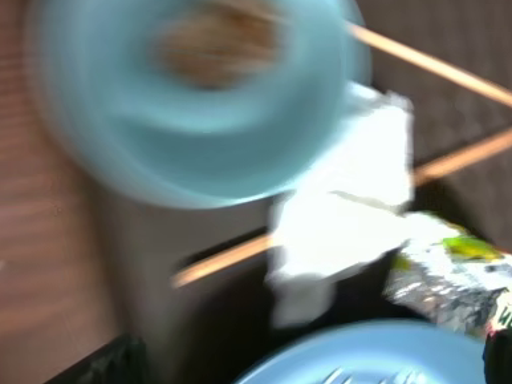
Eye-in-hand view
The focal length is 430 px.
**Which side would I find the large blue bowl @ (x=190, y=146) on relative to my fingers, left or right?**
left

